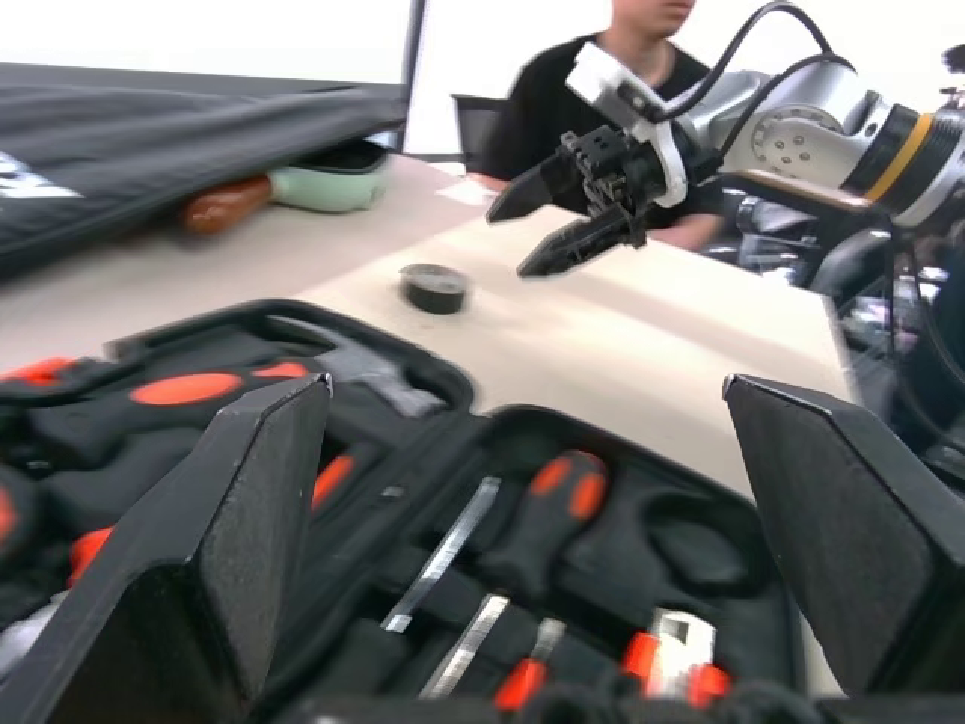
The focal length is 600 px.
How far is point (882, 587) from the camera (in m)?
0.064
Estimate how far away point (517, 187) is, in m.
0.428
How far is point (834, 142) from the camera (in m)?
0.328
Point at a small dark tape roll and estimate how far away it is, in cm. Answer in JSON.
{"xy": [433, 290], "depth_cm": 42.4}
